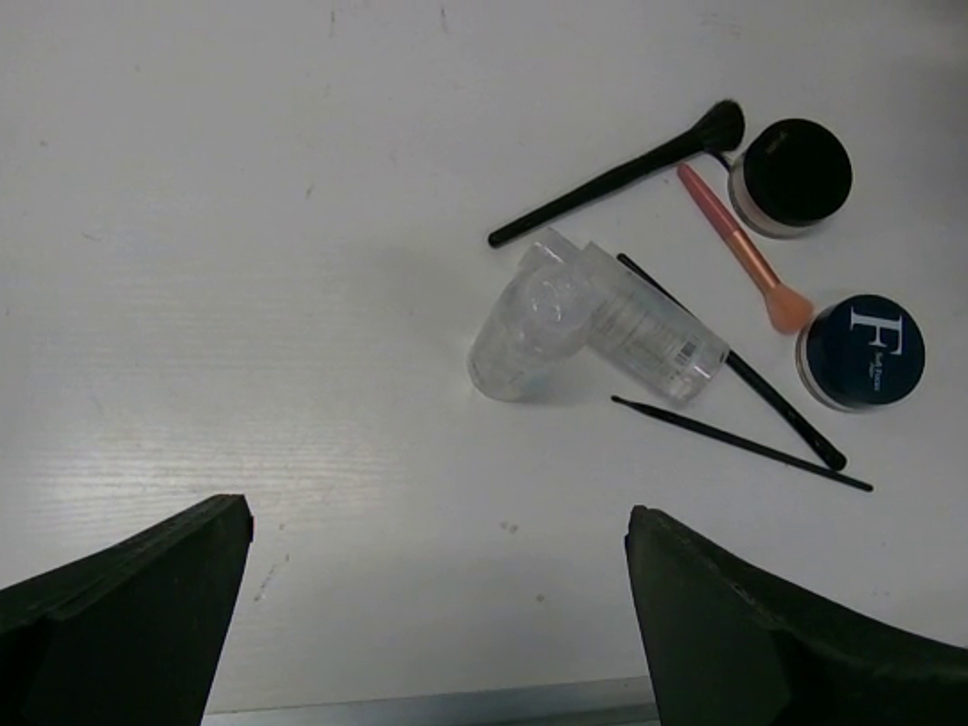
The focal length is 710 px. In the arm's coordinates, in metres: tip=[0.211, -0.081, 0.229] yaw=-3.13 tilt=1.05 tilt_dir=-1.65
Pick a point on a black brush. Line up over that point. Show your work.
Black brush: at (719, 133)
Going straight down, the gripper lands at: (387, 538)
Gap right in the picture ≈ 0.190 m
Gap up in the picture ≈ 0.238 m
Picture right, in the arm's axes = (cos(yaw), sin(yaw)) = (cos(-3.13), sin(-3.13)) = (-1.000, -0.012)
Picture up, in the arm's axes = (-sin(yaw), cos(yaw)) = (0.012, -1.000)
Move = gap right × picture right + gap up × picture up = 0.190 × (-1.000, -0.012) + 0.238 × (0.012, -1.000) = (-0.187, -0.240) m
Target = tip + move = (0.211, -0.081) + (-0.187, -0.240) = (0.024, -0.321) m
Length of the move = √((-0.187)² + (-0.240)²) = 0.304 m
Lined up before moving (within 0.02 m)? 0.304 ≥ 0.02, so no
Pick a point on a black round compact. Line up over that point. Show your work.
Black round compact: at (791, 180)
Going straight down, the gripper lands at: (387, 538)
Gap right in the picture ≈ 0.220 m
Gap up in the picture ≈ 0.200 m
Picture right, in the arm's axes = (cos(yaw), sin(yaw)) = (cos(-3.13), sin(-3.13)) = (-1.000, -0.012)
Picture up, in the arm's axes = (-sin(yaw), cos(yaw)) = (0.012, -1.000)
Move = gap right × picture right + gap up × picture up = 0.220 × (-1.000, -0.012) + 0.200 × (0.012, -1.000) = (-0.218, -0.203) m
Target = tip + move = (0.211, -0.081) + (-0.218, -0.203) = (-0.007, -0.284) m
Length of the move = √((-0.218)² + (-0.203)²) = 0.298 m
Lined up before moving (within 0.02 m)? 0.298 ≥ 0.02, so no
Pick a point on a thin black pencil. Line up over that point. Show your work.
Thin black pencil: at (670, 417)
Going straight down, the gripper lands at: (387, 538)
Gap right in the picture ≈ 0.155 m
Gap up in the picture ≈ 0.067 m
Picture right, in the arm's axes = (cos(yaw), sin(yaw)) = (cos(-3.13), sin(-3.13)) = (-1.000, -0.012)
Picture up, in the arm's axes = (-sin(yaw), cos(yaw)) = (0.012, -1.000)
Move = gap right × picture right + gap up × picture up = 0.155 × (-1.000, -0.012) + 0.067 × (0.012, -1.000) = (-0.154, -0.069) m
Target = tip + move = (0.211, -0.081) + (-0.154, -0.069) = (0.057, -0.150) m
Length of the move = √((-0.154)² + (-0.069)²) = 0.169 m
Lined up before moving (within 0.02 m)? 0.169 ≥ 0.02, so no
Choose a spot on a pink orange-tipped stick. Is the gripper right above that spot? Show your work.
Pink orange-tipped stick: at (787, 306)
Going straight down, the gripper lands at: (387, 538)
Gap right in the picture ≈ 0.226 m
Gap up in the picture ≈ 0.133 m
Picture right, in the arm's axes = (cos(yaw), sin(yaw)) = (cos(-3.13), sin(-3.13)) = (-1.000, -0.012)
Picture up, in the arm's axes = (-sin(yaw), cos(yaw)) = (0.012, -1.000)
Move = gap right × picture right + gap up × picture up = 0.226 × (-1.000, -0.012) + 0.133 × (0.012, -1.000) = (-0.224, -0.136) m
Target = tip + move = (0.211, -0.081) + (-0.224, -0.136) = (-0.013, -0.217) m
Length of the move = √((-0.224)² + (-0.136)²) = 0.262 m
Lined up (within 0.02 m)? 0.262 ≥ 0.02, so no
